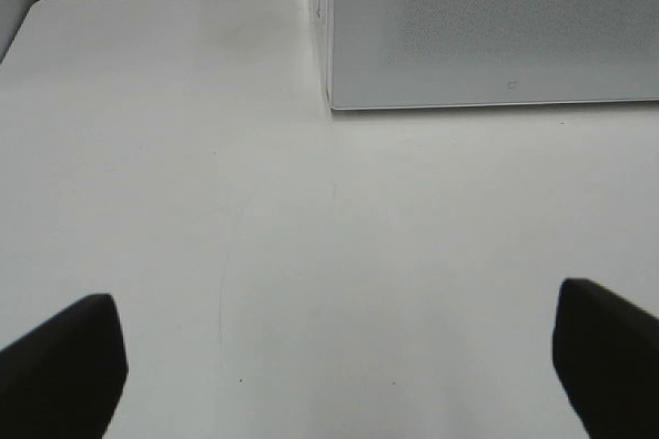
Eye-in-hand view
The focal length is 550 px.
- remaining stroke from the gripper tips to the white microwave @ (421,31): 40.2 centimetres
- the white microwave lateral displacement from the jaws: 7.6 centimetres right
